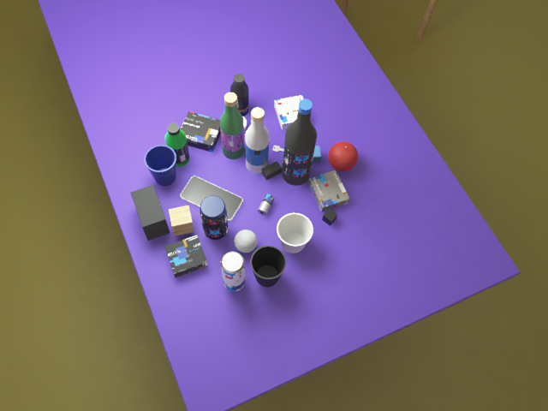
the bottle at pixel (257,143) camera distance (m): 1.35
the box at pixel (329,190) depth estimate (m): 1.43
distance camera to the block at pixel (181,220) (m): 1.34
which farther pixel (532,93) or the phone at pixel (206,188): pixel (532,93)
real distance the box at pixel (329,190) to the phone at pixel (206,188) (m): 0.32
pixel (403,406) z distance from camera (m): 1.80
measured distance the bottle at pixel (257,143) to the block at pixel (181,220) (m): 0.26
